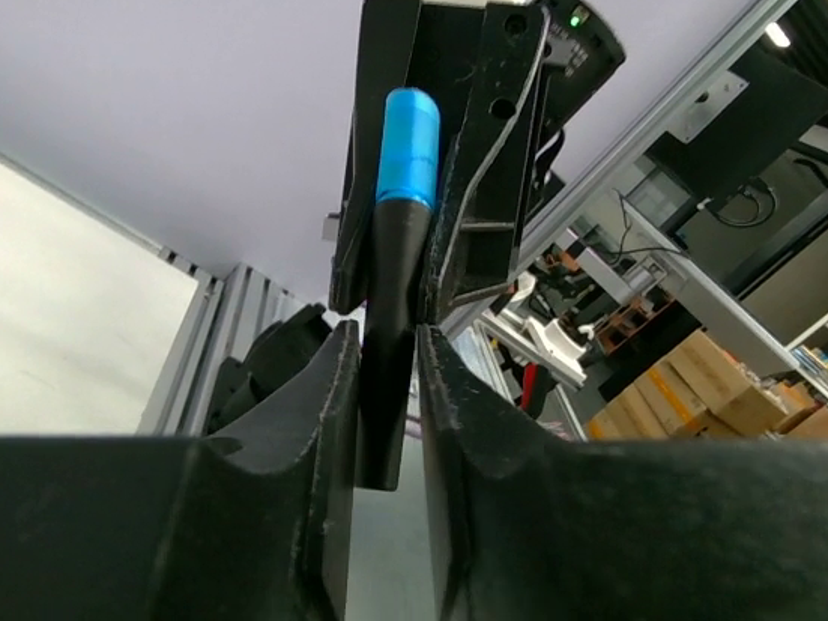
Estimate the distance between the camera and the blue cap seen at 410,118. That's 172 mm.
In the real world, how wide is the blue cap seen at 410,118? About 16 mm.
